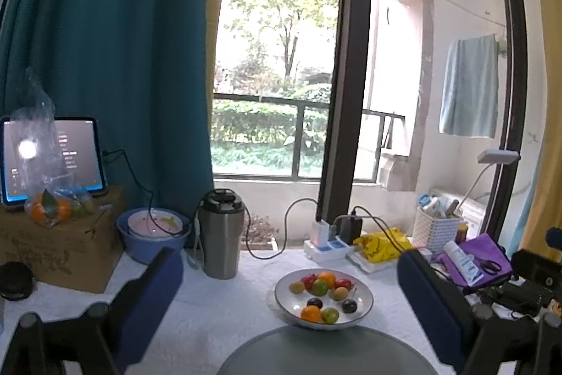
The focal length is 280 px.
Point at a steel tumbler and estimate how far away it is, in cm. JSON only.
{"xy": [222, 235], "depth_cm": 49.8}
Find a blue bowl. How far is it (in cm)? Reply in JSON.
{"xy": [151, 237], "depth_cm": 48.0}
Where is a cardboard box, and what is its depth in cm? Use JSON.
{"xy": [60, 242], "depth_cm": 34.2}
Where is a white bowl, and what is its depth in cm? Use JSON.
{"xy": [361, 313], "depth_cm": 43.2}
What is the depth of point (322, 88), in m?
2.094
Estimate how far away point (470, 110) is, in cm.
154.0
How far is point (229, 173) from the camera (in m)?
2.122
